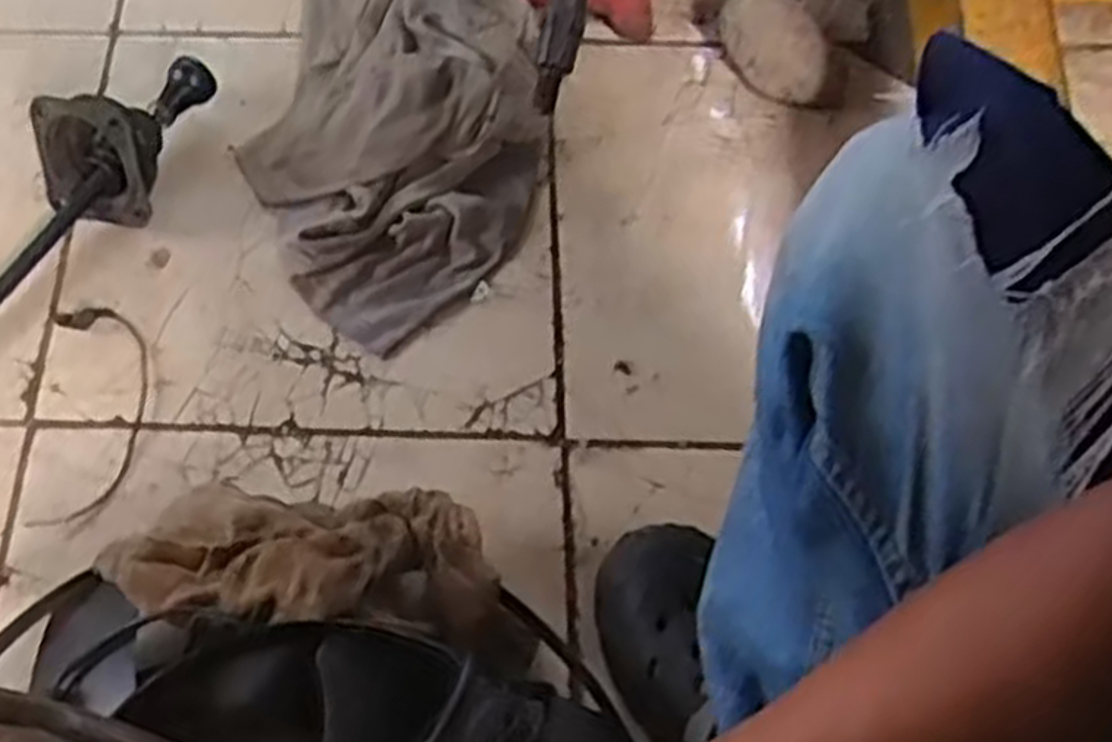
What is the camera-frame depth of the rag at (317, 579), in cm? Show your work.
Edges: (96, 567), (525, 631)
Real size across the view ≈ 28.8 cm
Size in pixels = √((525 − 96)² + (631 − 567)²) = 434 px
Focal length ≈ 1100 px
Depth = focal length × real size / size in pixels = 1100 × 28.8 / 434 = 73.0 cm
